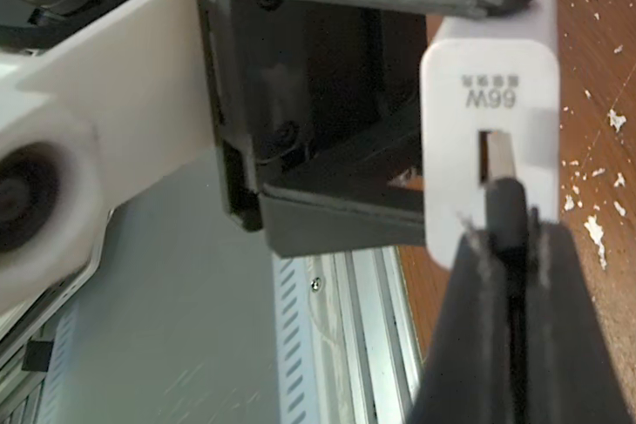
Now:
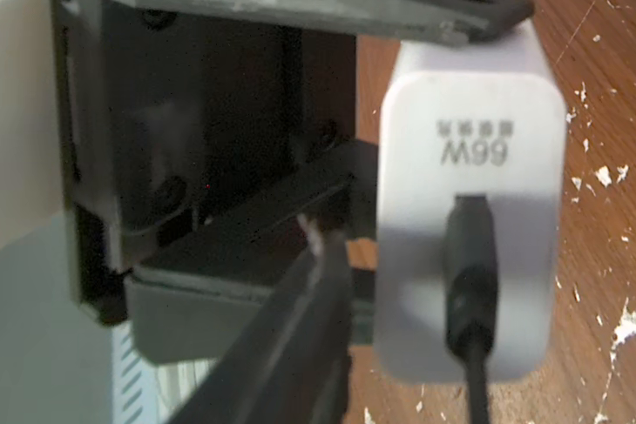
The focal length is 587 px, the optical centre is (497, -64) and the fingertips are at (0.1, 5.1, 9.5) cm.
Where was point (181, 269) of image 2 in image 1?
[297, 188]
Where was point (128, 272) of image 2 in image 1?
[261, 191]
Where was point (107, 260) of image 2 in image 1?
[246, 183]
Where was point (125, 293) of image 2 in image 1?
[260, 206]
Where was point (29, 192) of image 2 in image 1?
[191, 129]
